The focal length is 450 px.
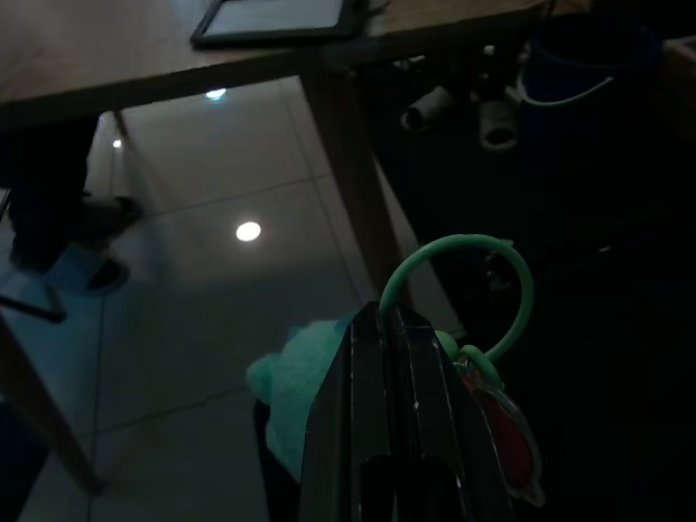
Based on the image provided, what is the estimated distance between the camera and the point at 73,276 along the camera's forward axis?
103.8cm

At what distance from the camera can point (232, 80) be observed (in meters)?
0.258

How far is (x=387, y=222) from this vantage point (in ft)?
1.761

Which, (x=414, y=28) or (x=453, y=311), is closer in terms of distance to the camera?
(x=414, y=28)

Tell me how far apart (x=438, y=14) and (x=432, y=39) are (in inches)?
0.64

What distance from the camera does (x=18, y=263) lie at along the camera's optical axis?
1044mm

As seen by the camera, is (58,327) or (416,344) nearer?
(416,344)

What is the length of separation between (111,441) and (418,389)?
3.194ft

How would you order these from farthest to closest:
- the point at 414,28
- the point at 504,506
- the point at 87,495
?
1. the point at 87,495
2. the point at 414,28
3. the point at 504,506

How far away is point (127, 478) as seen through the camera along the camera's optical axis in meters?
0.823

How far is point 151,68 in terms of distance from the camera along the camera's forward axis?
256mm

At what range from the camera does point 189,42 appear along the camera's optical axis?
26.0 cm

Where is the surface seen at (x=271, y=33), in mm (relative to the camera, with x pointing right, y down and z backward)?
(-42, -128, -251)

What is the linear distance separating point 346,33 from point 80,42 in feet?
0.593

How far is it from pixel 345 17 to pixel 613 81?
1.059m

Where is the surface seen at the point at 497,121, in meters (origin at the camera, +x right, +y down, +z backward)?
(0.438, -0.410, -1.316)

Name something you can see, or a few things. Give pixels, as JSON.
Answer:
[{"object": "green ring", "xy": [462, 292]}]

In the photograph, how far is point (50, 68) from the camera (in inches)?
10.64
